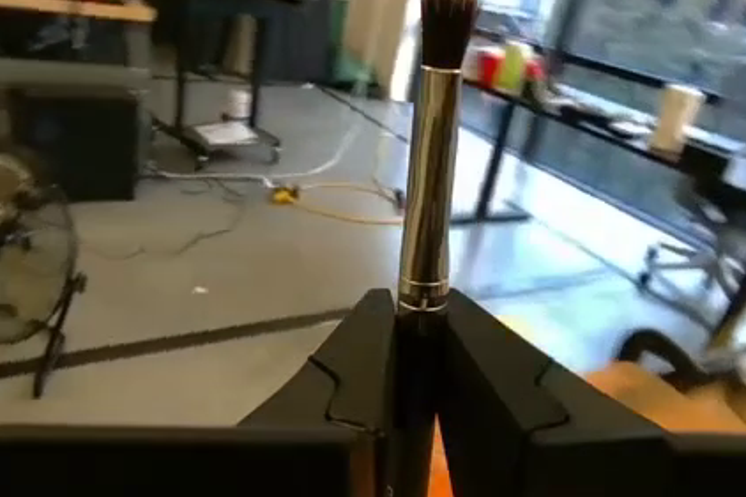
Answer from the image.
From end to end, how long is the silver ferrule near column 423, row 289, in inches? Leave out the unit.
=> 1.4
